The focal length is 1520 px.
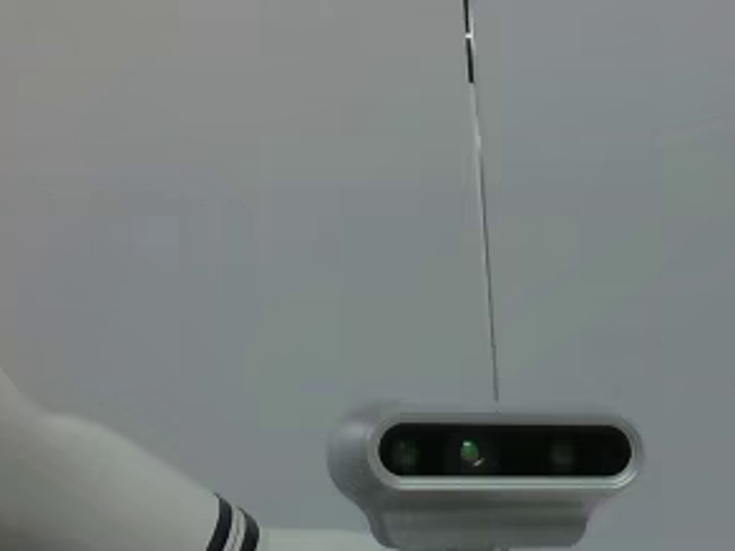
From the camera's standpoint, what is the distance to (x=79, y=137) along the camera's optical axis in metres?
0.88

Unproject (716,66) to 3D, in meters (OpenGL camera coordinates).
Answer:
(0.206, 0.124, -0.895)

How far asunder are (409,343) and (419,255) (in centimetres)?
5.1

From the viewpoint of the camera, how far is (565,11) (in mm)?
898

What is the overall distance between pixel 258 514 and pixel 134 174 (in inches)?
8.01

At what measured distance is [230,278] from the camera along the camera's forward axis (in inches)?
34.41

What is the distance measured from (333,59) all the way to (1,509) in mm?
458

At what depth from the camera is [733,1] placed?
0.90m

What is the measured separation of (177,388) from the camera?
86.7 centimetres

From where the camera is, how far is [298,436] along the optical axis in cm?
86.5

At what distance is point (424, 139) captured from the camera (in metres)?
0.89

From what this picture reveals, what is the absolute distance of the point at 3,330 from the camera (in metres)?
0.87

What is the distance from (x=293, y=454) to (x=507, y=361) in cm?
13.3

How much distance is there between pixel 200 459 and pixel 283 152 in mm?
180

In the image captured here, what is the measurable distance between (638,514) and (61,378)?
0.33 m

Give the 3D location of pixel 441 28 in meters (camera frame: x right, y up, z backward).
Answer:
(0.043, 0.143, -0.893)

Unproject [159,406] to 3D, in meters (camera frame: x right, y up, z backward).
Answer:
(-0.115, -0.073, -0.865)

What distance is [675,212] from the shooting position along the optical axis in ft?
2.90
